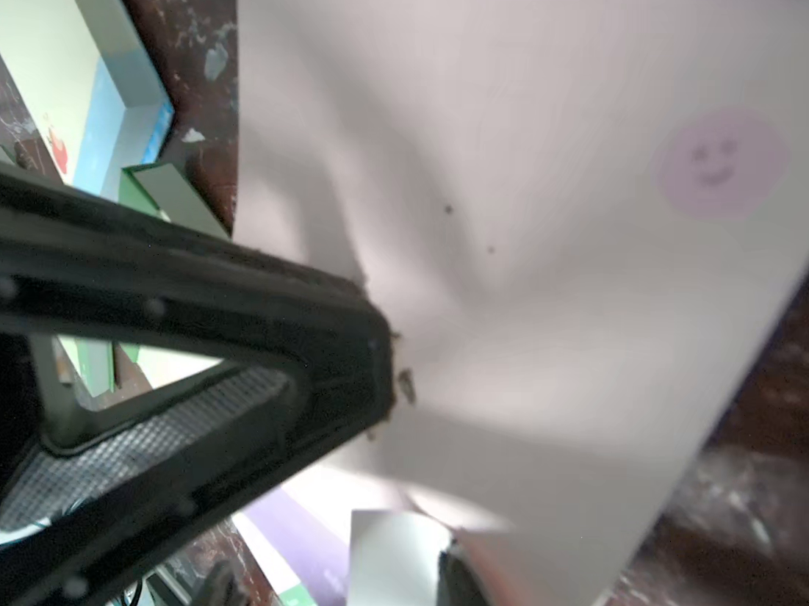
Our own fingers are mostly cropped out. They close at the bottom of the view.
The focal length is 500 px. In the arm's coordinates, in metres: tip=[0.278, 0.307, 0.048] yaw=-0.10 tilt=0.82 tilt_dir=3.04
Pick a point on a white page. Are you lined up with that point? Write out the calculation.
White page: at (499, 87)
Where the gripper would land, going straight down: (372, 550)
Offset right in the image ~ 0.010 m
Offset up in the image ~ 0.082 m
Image right, in the arm's axes = (cos(yaw), sin(yaw)) = (cos(-0.10), sin(-0.10)) = (0.995, -0.100)
Image up, in the arm's axes = (-sin(yaw), cos(yaw)) = (0.100, 0.995)
Move = offset right * image right + offset up * image up = 0.010 * (0.995, -0.100) + 0.082 * (0.100, 0.995) = (0.018, 0.081) m
Target = tip + move = (0.278, 0.307) + (0.018, 0.081) = (0.296, 0.388) m
Length of the move = sqrt(0.018**2 + 0.081**2) = 0.083 m
Lined up (within 0.02 m)? 0.083 >= 0.02, so no
